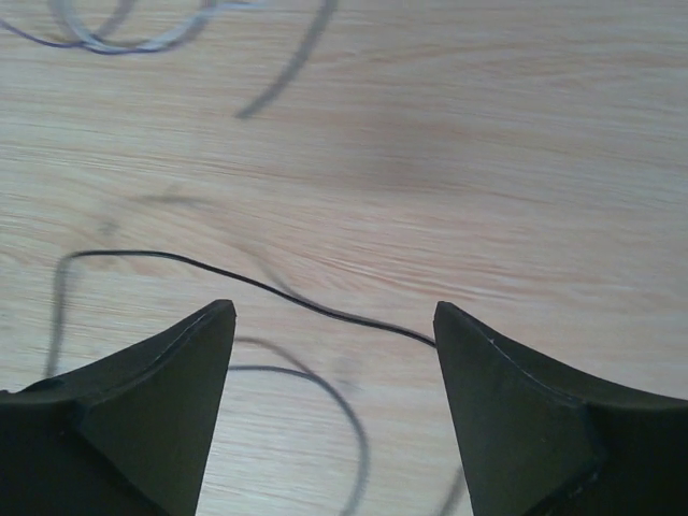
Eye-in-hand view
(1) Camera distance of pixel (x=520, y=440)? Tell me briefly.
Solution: Maybe 77 millimeters.
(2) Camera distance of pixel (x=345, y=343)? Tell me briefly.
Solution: Around 244 millimeters.
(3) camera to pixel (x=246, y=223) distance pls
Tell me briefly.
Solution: Around 241 millimeters.
